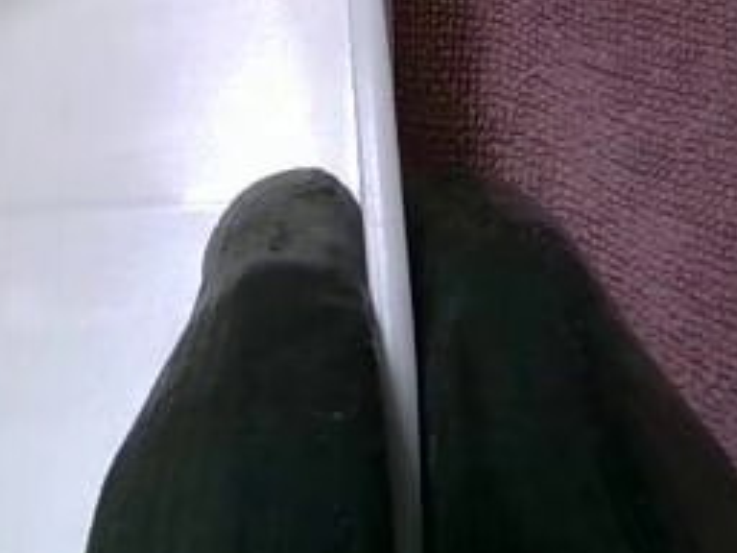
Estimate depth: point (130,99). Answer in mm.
about 140 mm
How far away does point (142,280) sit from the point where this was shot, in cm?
about 13.3 cm
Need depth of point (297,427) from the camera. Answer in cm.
about 6.4 cm
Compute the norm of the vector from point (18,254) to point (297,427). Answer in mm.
about 83 mm
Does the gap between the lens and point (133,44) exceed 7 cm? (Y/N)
Y
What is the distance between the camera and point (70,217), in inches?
about 5.4 in
